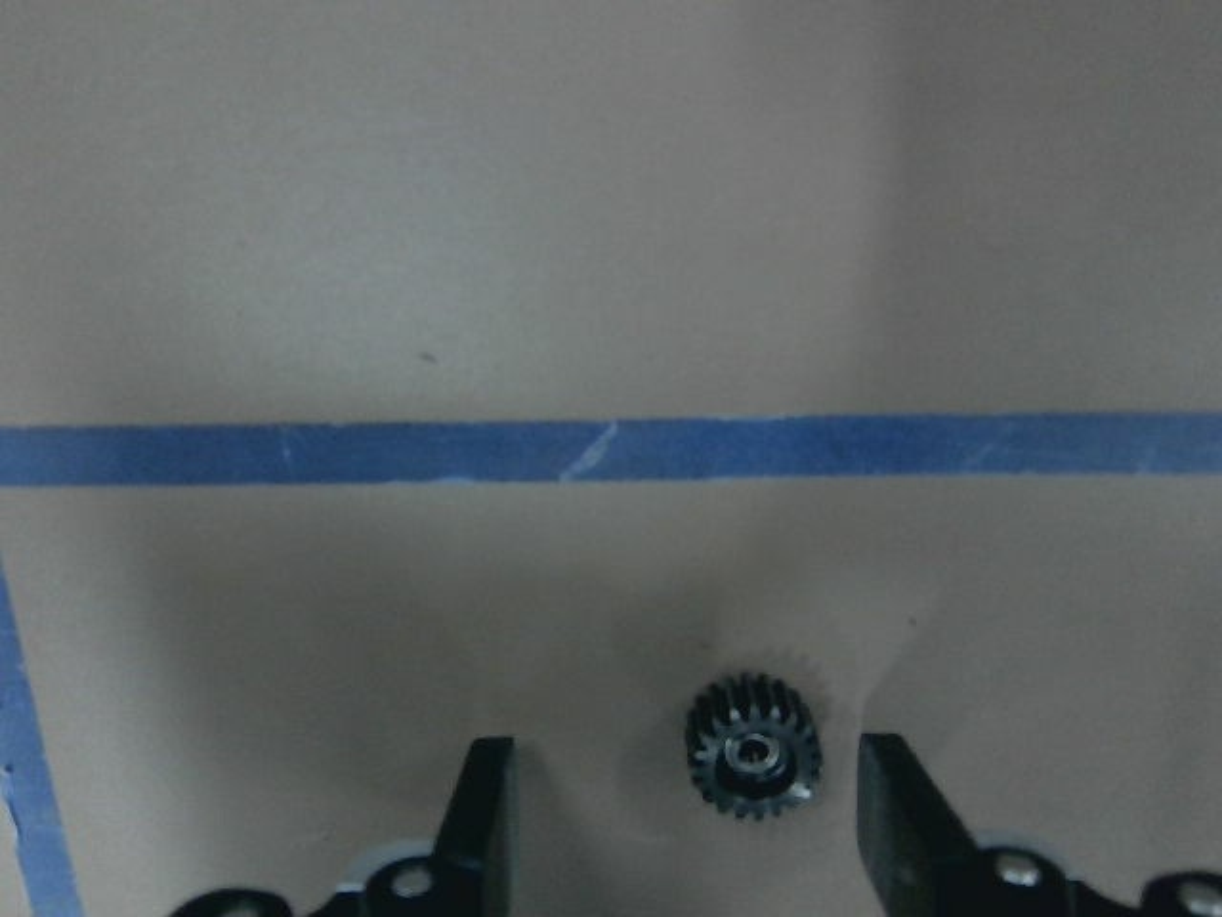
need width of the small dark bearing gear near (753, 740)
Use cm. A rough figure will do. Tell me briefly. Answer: In reality, the small dark bearing gear near (753, 740) is 2 cm wide.
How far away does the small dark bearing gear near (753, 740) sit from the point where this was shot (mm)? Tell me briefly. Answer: The distance between the lens and the small dark bearing gear near (753, 740) is 147 mm.
